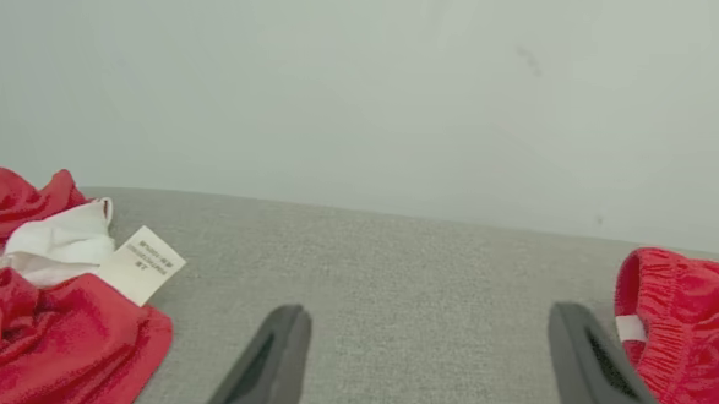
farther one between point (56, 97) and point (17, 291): point (56, 97)
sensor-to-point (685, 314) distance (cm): 25.0
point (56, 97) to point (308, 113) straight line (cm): 27.0
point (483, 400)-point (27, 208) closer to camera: point (483, 400)
